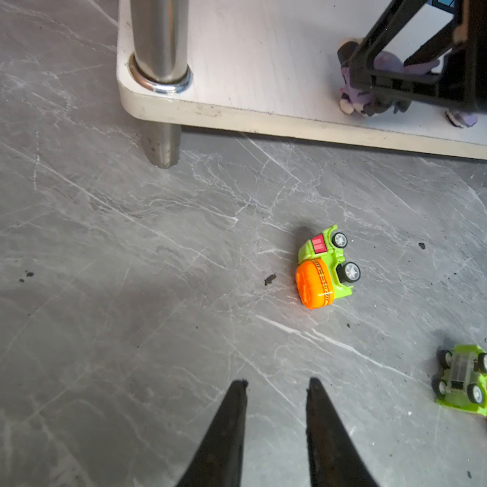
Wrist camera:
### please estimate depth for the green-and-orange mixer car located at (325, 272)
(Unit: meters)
0.179m

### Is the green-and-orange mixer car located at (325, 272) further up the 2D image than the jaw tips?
yes

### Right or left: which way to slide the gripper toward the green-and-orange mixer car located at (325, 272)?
right

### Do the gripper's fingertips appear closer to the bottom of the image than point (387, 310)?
yes

